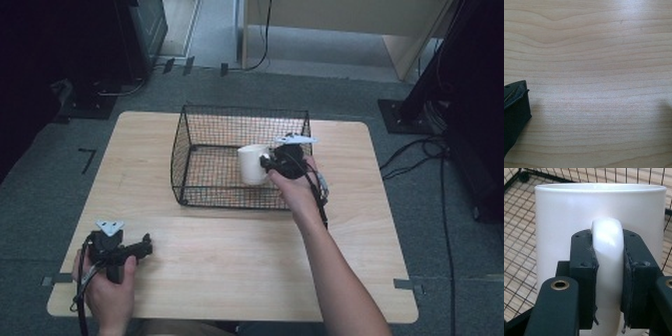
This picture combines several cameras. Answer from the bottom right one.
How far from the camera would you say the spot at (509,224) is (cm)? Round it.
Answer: 28 cm
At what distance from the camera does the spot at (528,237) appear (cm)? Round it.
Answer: 26 cm
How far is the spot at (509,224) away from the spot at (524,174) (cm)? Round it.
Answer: 8 cm
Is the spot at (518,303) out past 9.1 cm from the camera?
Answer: yep
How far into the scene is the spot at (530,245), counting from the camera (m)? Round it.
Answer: 0.26 m
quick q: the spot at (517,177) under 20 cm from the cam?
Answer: nope
